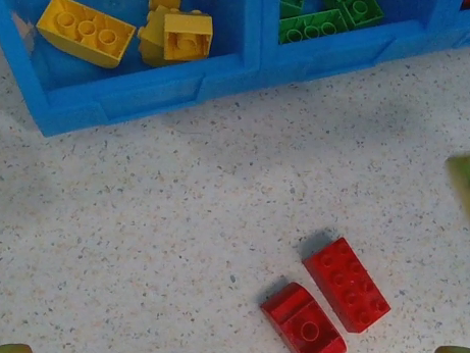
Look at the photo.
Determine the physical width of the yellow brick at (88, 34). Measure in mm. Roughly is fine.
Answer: 37 mm.
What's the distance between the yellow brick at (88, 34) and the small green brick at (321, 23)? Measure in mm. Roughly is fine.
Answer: 191 mm.
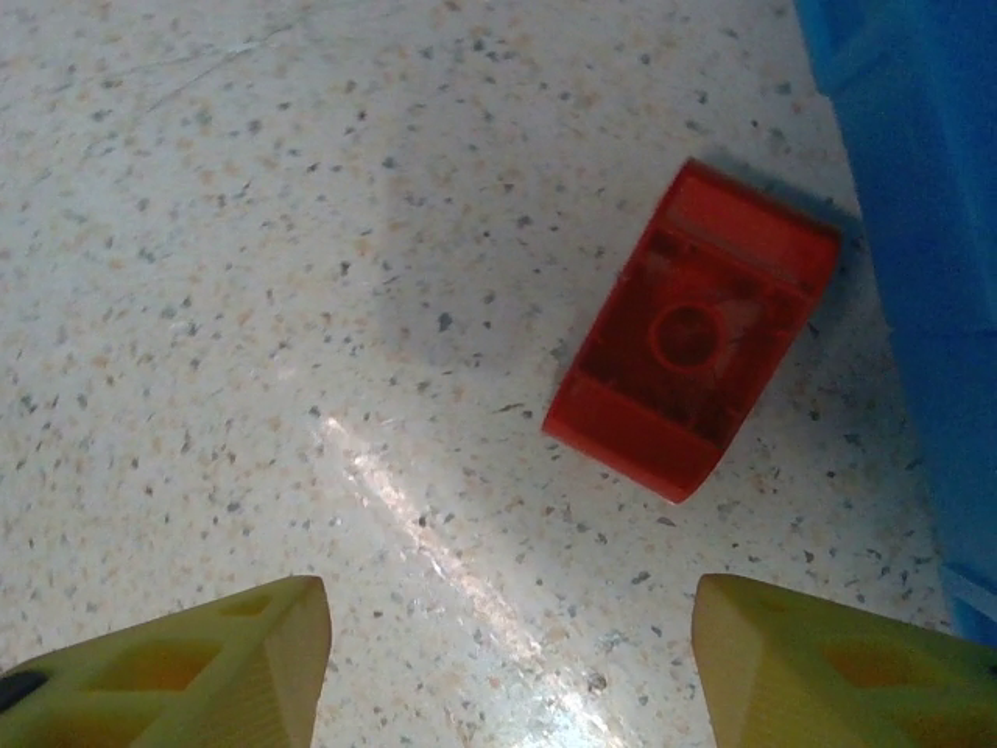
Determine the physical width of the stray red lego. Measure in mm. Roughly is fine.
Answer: 32 mm.
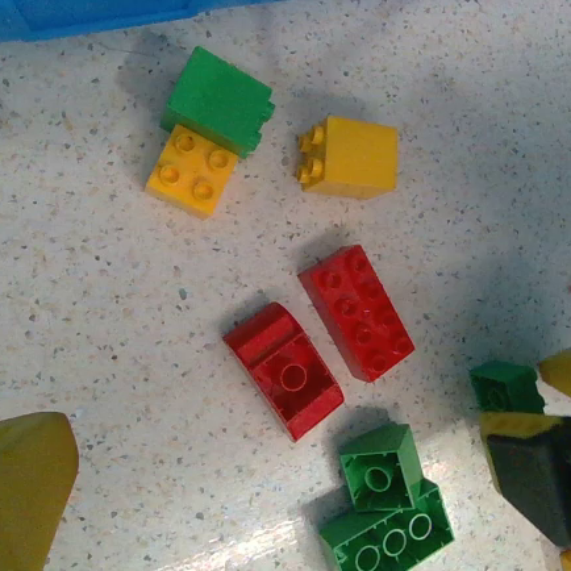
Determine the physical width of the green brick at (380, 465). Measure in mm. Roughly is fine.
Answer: 38 mm.
